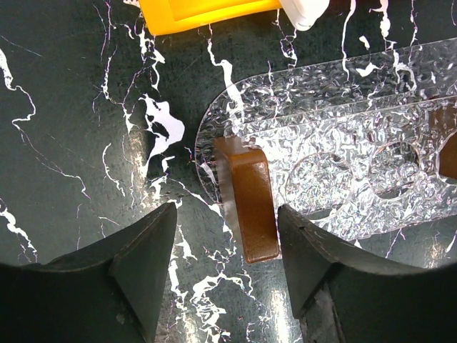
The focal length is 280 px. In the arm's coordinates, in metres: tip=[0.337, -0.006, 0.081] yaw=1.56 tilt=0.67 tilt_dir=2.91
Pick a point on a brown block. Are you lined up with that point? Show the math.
Brown block: pixel (243, 174)
Where the gripper would land, going straight down: (211, 180)
Error right in the picture ≈ 0.007 m
Error up in the picture ≈ 0.022 m
Picture right, in the arm's axes = (cos(yaw), sin(yaw)) = (cos(1.56), sin(1.56)) = (0.011, 1.000)
Picture up, in the arm's axes = (-sin(yaw), cos(yaw)) = (-1.000, 0.011)
Move = error right × picture right + error up × picture up = 0.007 × (0.011, 1.000) + 0.022 × (-1.000, 0.011) = (-0.022, 0.007) m
New position = tip + move = (0.337, -0.006) + (-0.022, 0.007) = (0.315, 0.001) m
Length of the move = √((-0.022)² + 0.007²) = 0.023 m
Lined up (within 0.02 m)? 0.023 ≥ 0.02, so no
